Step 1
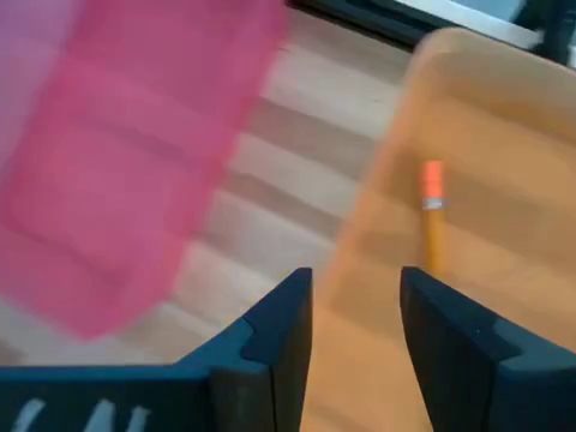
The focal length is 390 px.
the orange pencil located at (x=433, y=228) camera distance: 10 inches.
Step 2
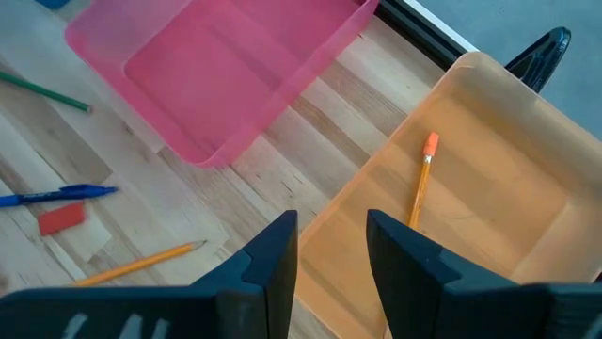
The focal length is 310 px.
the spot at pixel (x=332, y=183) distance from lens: 12 inches.
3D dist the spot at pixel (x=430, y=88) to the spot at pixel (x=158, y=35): 12 inches.
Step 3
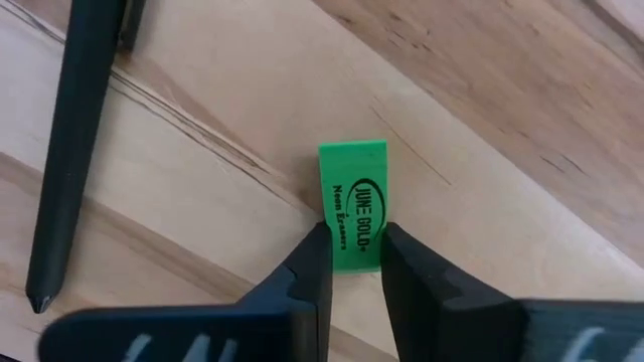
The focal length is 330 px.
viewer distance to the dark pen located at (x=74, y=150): 4 inches.
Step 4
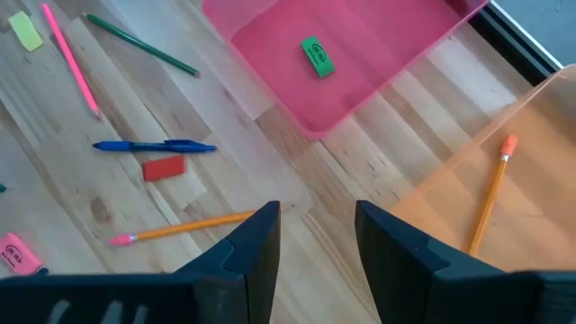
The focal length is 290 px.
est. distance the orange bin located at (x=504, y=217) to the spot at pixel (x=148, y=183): 15 inches.
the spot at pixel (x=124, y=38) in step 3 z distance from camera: 3 inches.
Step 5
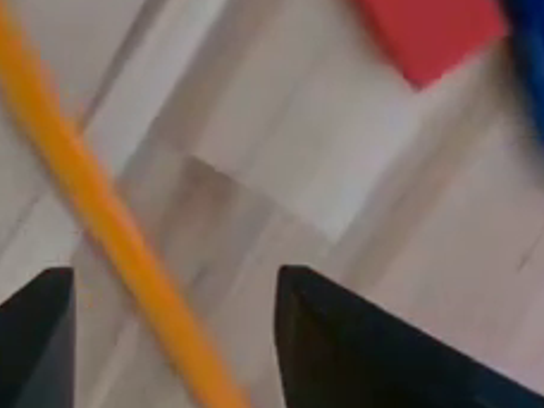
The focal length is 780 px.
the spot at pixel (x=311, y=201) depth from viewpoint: 6 inches.
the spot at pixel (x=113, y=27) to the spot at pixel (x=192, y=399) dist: 3 inches.
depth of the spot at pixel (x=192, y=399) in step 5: 6 inches.
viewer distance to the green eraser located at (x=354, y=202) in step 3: 4 inches.
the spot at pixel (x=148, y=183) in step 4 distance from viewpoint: 13 inches.
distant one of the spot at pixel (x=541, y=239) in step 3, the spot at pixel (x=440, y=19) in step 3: The spot at pixel (x=541, y=239) in step 3.
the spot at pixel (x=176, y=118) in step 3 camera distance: 4 inches.
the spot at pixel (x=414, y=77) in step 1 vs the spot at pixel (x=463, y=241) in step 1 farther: The spot at pixel (x=463, y=241) in step 1.
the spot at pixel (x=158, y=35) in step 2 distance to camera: 13 inches.
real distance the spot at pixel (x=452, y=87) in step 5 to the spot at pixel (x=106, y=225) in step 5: 3 inches.
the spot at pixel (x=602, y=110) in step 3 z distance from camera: 3 inches.
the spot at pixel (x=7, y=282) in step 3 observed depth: 4 inches.
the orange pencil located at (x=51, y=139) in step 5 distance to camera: 5 inches.
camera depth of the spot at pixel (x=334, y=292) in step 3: 5 inches.
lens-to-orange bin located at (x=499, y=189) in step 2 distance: 12 inches.
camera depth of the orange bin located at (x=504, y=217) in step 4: 12 inches.
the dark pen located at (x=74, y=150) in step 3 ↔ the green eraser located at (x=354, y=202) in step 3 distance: 3 inches.
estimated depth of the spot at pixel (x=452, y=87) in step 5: 6 inches.
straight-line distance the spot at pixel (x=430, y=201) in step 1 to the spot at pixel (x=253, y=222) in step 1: 5 inches.
